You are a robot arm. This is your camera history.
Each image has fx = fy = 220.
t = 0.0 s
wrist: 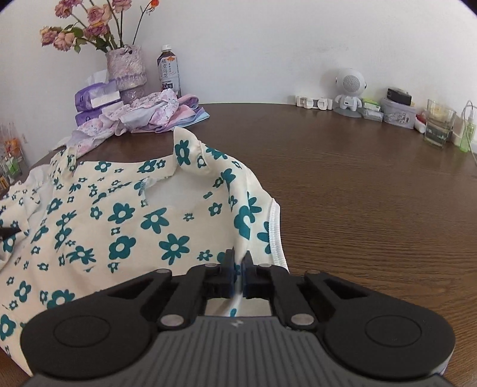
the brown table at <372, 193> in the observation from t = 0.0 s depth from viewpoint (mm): 243
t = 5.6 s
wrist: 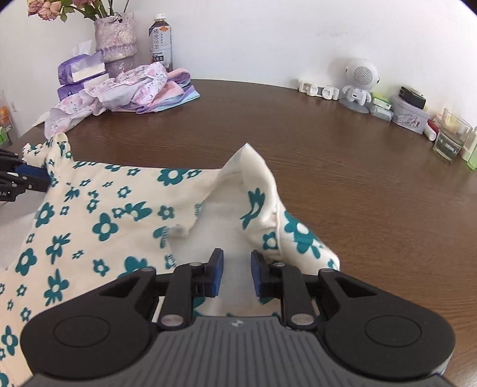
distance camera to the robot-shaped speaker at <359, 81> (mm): 414
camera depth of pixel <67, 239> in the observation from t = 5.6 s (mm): 167
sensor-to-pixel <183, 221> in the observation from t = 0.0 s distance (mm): 188
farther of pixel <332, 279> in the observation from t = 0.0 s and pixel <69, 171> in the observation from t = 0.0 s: pixel <69, 171> in the observation from t = 0.0 s
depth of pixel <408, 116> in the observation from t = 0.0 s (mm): 450
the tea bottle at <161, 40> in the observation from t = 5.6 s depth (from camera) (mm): 454
